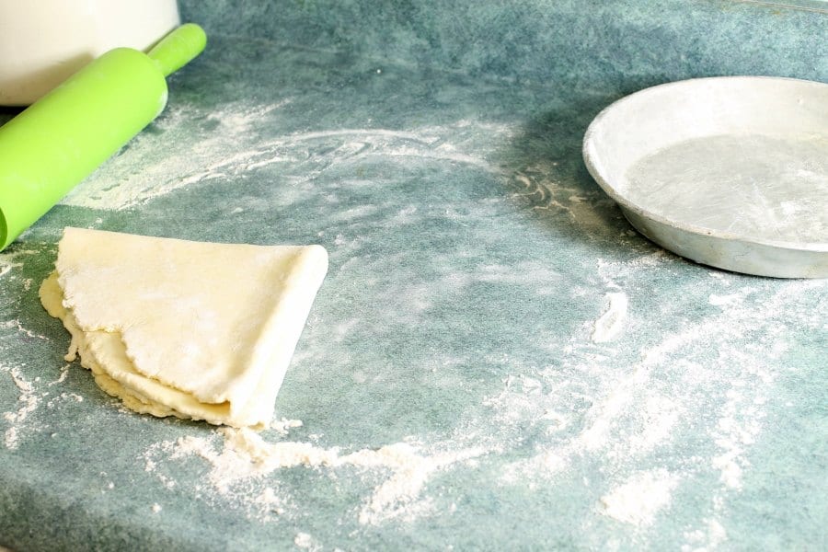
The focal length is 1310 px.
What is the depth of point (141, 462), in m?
0.72
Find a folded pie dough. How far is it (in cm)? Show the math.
Pixel: (183, 318)
Edge pixels: (40, 293), (299, 335)
Span in the image = √((299 − 40)² + (335 − 293)²) = 262 px
Actual span ≈ 15.5 cm
Depth = focal length × actual span ÷ span in the image = 1310 × 15.5 ÷ 262 = 77.5 cm
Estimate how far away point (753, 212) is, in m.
0.86
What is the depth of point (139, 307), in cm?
78.0
